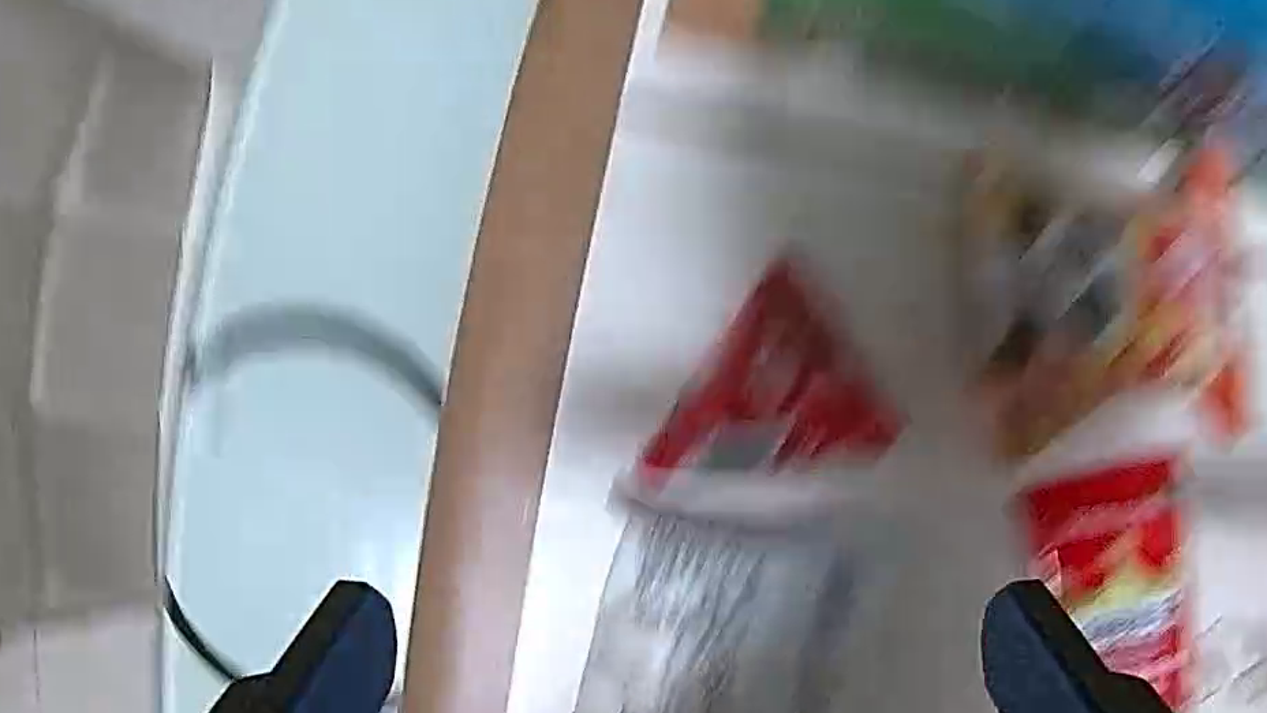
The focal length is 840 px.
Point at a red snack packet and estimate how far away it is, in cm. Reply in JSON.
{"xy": [781, 392], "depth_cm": 22.7}
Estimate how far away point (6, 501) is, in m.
0.374
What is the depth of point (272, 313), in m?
0.231
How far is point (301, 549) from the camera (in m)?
0.227
